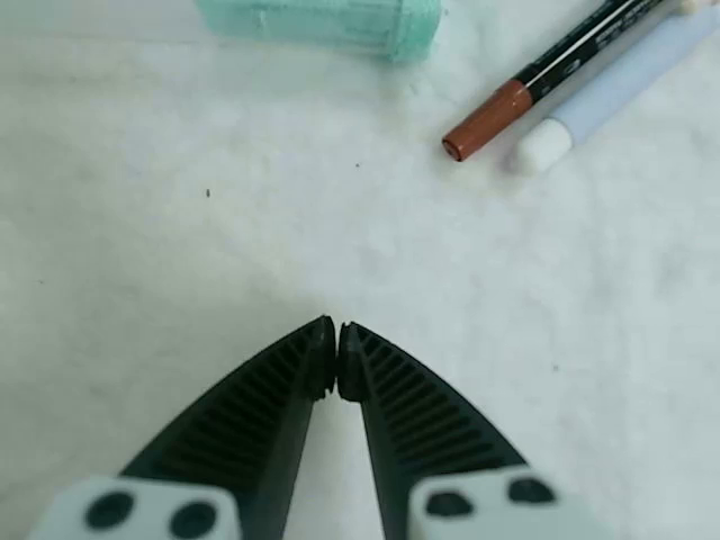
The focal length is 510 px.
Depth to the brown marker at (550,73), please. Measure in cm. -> Roughly 14.7 cm from the viewpoint.
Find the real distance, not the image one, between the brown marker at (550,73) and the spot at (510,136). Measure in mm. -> Approximately 20 mm.
